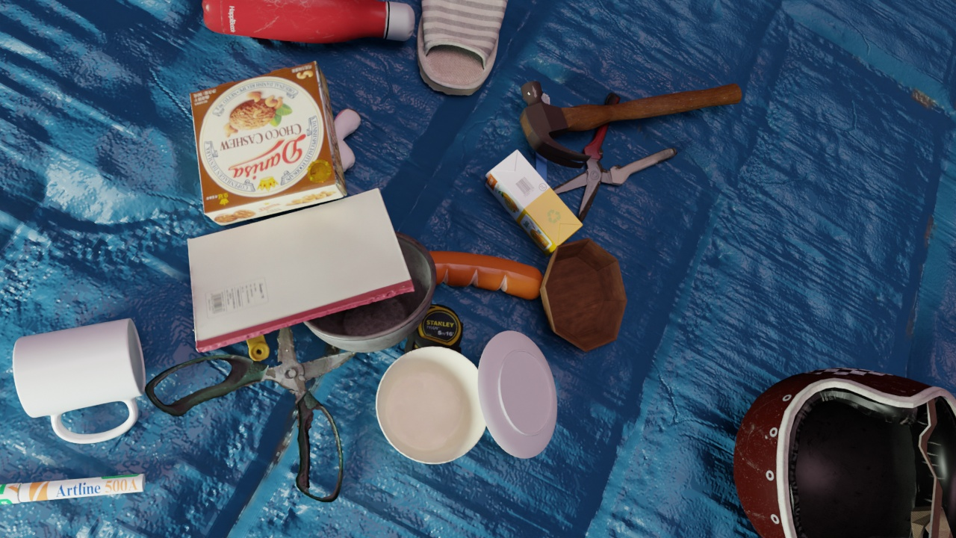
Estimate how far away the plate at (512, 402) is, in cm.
72.6
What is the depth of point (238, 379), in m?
0.67
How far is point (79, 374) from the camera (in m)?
0.60
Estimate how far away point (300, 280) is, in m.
0.69
